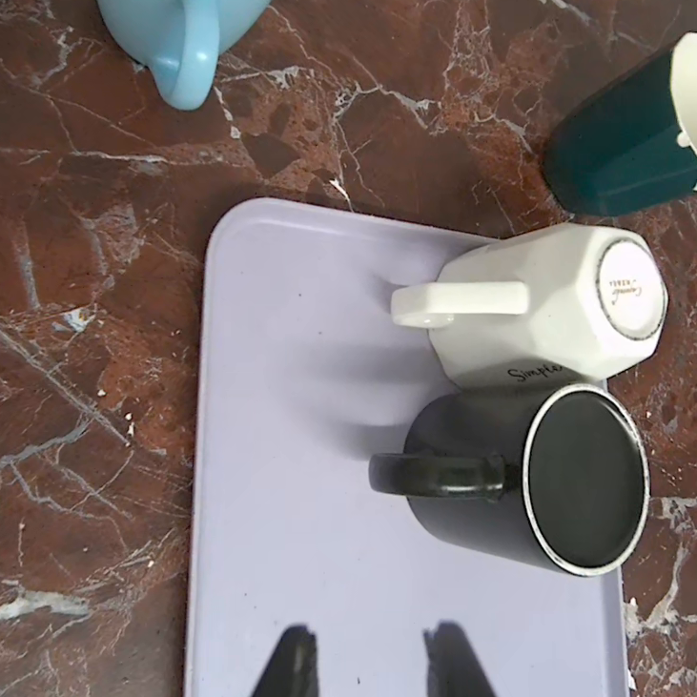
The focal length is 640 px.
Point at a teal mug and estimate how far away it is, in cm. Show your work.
Location: (666, 133)
Edge pixels: (616, 82), (690, 194)
Size in pixels = √((690 − 616)² + (194 − 82)²) = 134 px
Actual size ≈ 7.7 cm
Depth = focal length × actual size / size in pixels = 640 × 7.7 / 134 = 36.8 cm
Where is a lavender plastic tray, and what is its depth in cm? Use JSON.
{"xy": [316, 379], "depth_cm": 33.8}
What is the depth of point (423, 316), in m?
0.338
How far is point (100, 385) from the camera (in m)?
0.290
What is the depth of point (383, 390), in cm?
35.7
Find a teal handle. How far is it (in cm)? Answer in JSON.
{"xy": [182, 73], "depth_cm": 24.4}
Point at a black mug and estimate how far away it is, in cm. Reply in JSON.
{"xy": [520, 475], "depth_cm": 27.4}
